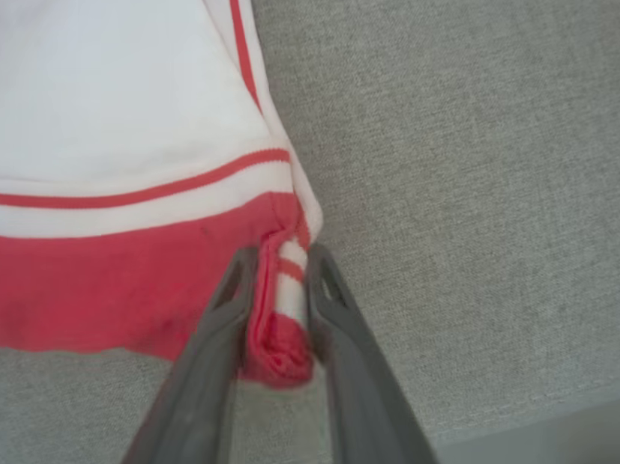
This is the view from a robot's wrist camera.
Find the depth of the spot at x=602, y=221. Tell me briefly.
The estimated depth of the spot at x=602, y=221 from the camera is 0.136 metres.
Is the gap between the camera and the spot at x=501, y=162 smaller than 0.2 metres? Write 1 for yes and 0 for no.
1
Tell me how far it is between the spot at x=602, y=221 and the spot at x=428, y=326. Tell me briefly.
The spot at x=428, y=326 lies at a distance from the spot at x=602, y=221 of about 0.074 metres.
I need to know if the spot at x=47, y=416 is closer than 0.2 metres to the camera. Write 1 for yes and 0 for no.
1
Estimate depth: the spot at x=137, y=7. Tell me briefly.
From the lens, the spot at x=137, y=7 is about 0.130 metres away.
